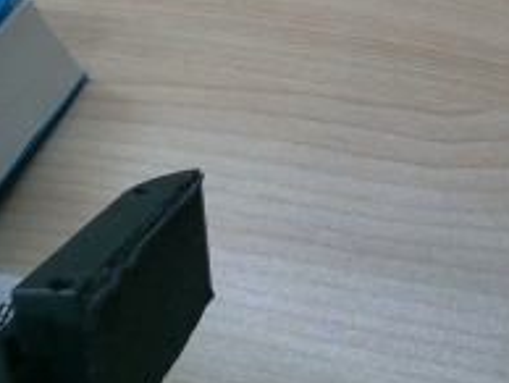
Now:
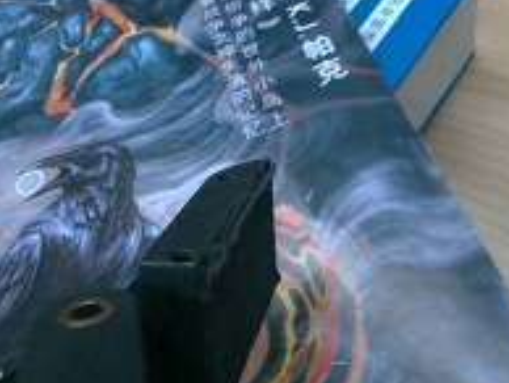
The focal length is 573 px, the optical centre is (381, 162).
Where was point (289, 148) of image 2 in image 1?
out of view
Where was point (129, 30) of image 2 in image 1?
out of view
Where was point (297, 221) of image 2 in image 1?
out of view
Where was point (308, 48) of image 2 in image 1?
out of view
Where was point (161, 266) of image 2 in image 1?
on the gripper
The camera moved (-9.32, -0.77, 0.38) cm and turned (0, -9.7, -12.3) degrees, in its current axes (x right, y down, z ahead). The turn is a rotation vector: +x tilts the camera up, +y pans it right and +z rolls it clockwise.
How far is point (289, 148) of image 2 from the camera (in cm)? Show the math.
Same point in image 1: out of view, so can't triangulate
Estimated depth ≈ 13.0 cm
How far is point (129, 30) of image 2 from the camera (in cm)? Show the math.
Same point in image 1: out of view, so can't triangulate
Estimated depth ≈ 16.0 cm
